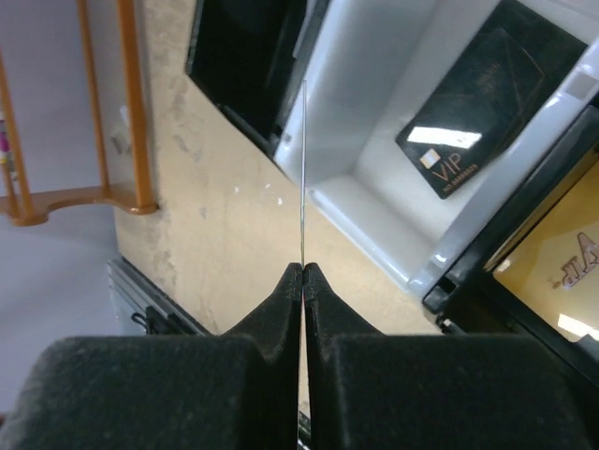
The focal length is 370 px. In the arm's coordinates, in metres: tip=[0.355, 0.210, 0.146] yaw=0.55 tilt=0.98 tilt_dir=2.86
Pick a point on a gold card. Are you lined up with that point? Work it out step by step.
Gold card: pixel (552, 272)
Spot straight below the gripper: (447, 221)
Offset right in the picture ≈ 0.063 m
Offset up in the picture ≈ -0.018 m
Picture right, in the arm's axes = (cos(yaw), sin(yaw)) = (cos(0.55), sin(0.55)) = (0.853, 0.523)
Picture up, in the arm's axes = (-sin(yaw), cos(yaw)) = (-0.523, 0.853)
Move = offset right × picture right + offset up × picture up = 0.063 × (0.853, 0.523) + (-0.018) × (-0.523, 0.853) = (0.063, 0.018) m
Goal = tip + move = (0.355, 0.210) + (0.063, 0.018) = (0.418, 0.228) m
Length of the move = √(0.063² + 0.018²) = 0.066 m
Lined up (within 0.02 m)? 0.066 ≥ 0.02, so no
